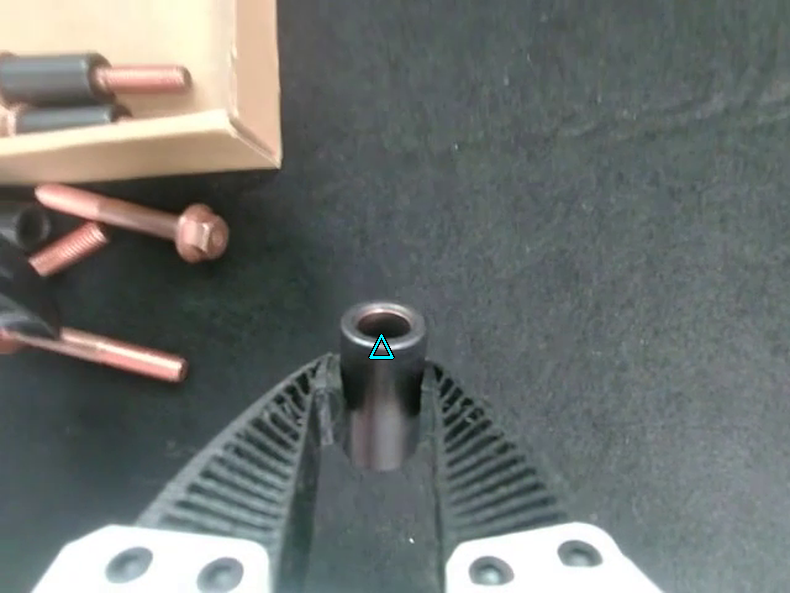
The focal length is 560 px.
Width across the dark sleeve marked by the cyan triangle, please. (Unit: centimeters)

About 1.7 cm

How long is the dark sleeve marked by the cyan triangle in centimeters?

About 4.2 cm

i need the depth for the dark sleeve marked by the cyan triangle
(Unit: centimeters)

About 11.8 cm

